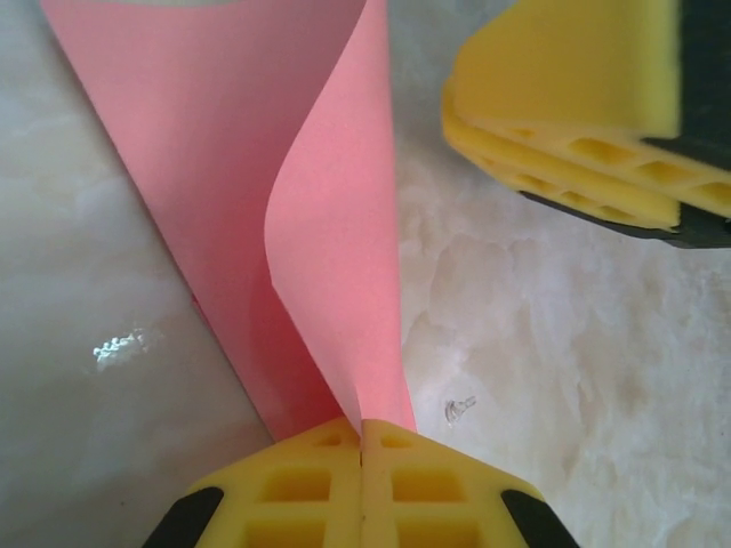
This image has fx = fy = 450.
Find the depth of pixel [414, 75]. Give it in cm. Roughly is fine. Pixel [414, 75] sits about 15 cm away.
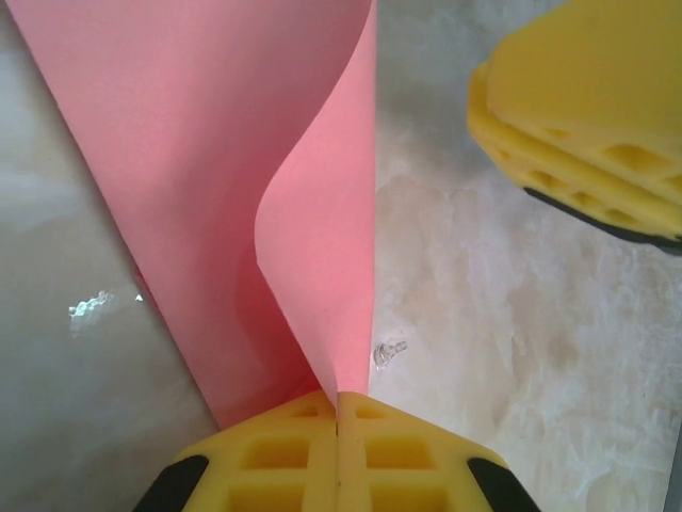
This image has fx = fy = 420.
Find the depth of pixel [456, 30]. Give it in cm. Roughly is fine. Pixel [456, 30] sits about 17 cm away.
